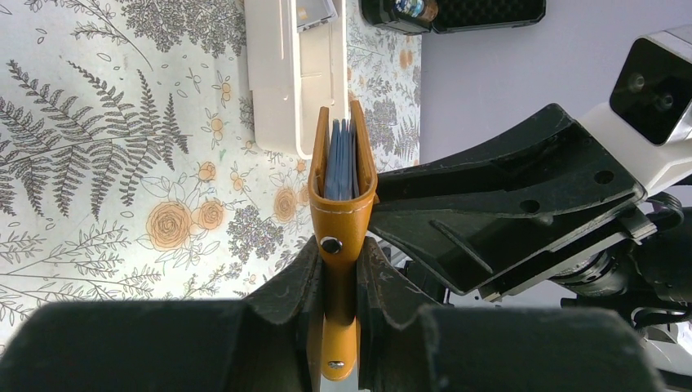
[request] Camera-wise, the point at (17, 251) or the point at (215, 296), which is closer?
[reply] The point at (17, 251).
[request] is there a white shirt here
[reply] No.
